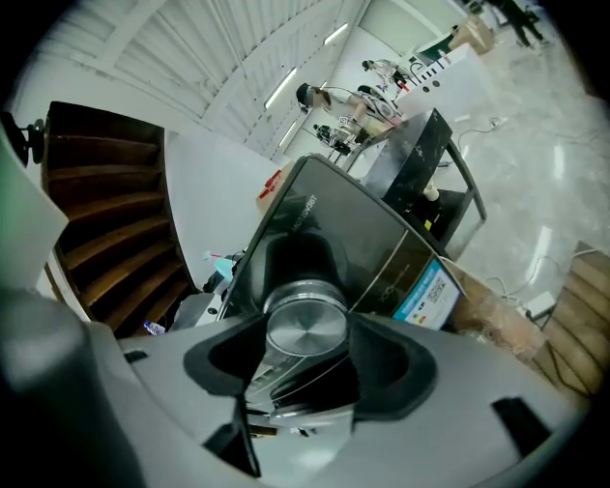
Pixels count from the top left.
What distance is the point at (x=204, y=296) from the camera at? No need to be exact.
72 centimetres.
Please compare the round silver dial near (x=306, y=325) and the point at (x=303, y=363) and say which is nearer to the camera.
The round silver dial near (x=306, y=325).
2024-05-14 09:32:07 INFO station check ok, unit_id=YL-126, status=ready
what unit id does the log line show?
the unit id in the log is YL-126.
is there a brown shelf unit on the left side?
yes, there is
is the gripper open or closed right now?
it's open, with its two black fingers apart.
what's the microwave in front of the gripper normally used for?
it's normally used for heating up food.
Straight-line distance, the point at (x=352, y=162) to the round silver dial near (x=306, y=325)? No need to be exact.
132 centimetres.
